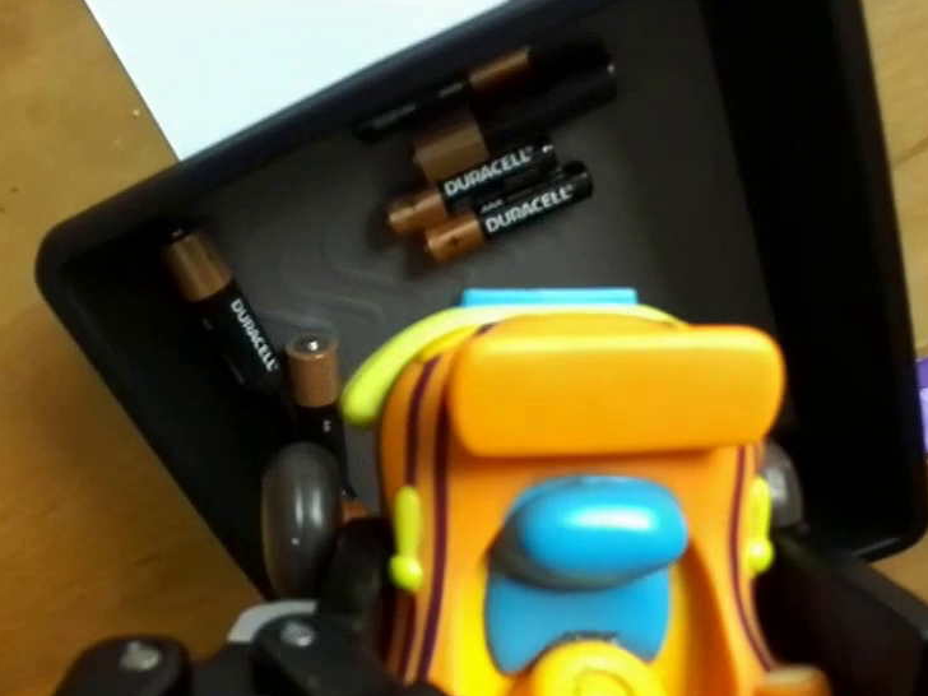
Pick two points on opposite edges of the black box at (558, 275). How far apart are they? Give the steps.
Physical span ≈ 18.3 cm
Edges: (52, 304), (900, 256)
Span in the image = √((900 − 52)² + (304 − 256)²) = 849 px
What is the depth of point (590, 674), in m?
0.14
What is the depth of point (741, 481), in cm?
14.4
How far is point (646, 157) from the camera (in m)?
0.24
